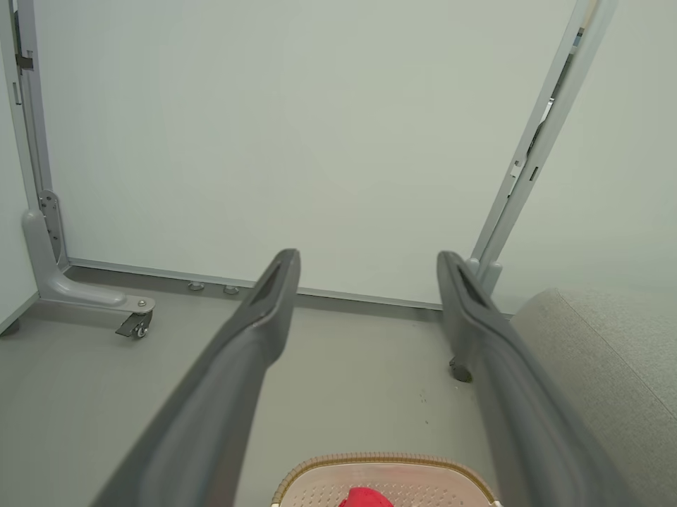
**Question:** Depth estimate for the point at (328, 286), please. In centimetres, please.
**Answer:** 88.9

**Question:** Could you estimate how far the point at (361, 443) is from the camera (centimetres)?
**Answer:** 64.5

**Question:** How far is the point at (84, 53) to the point at (340, 27) (centimetres)?
**Answer:** 45.5

**Question:** What's the distance from my viewpoint to the point at (84, 53) (centimetres)?
**Answer:** 60.0

**Question:** Estimate depth: the point at (537, 234). In centimetres, please.
**Answer:** 85.3

**Question:** Which one is more distant from the lens: the point at (479, 488) or the point at (340, 27)?
**Answer:** point at (340, 27)

**Question:** What's the depth of the point at (657, 263) in this frame (centimetres)?
**Answer:** 92.5

**Question:** Measure how far the point at (537, 234) and the point at (361, 443) are from each other. In centimetres, please.
**Answer:** 64.9

